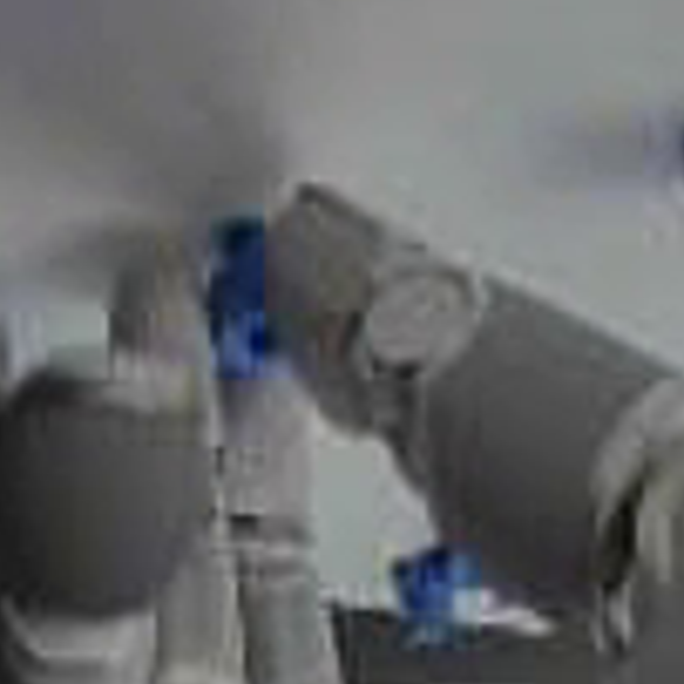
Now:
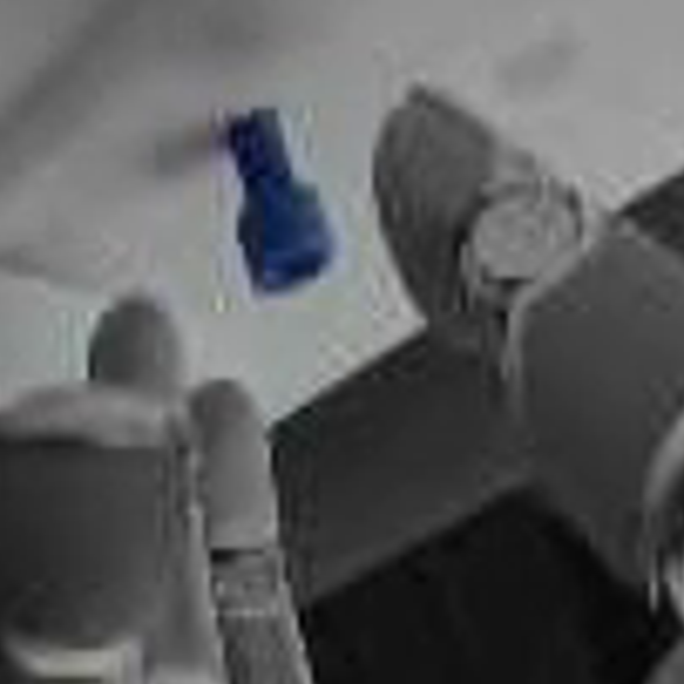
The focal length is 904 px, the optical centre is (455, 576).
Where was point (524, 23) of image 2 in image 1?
out of view
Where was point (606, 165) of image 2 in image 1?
out of view
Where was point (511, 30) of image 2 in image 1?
out of view
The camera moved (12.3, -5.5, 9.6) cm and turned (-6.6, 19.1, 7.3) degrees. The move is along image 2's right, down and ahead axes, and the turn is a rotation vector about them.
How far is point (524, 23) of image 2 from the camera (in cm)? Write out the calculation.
In image 1: out of view, so can't triangulate
Estimated depth ≈ 13.7 cm
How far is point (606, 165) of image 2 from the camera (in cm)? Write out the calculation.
In image 1: out of view, so can't triangulate
Estimated depth ≈ 20.7 cm
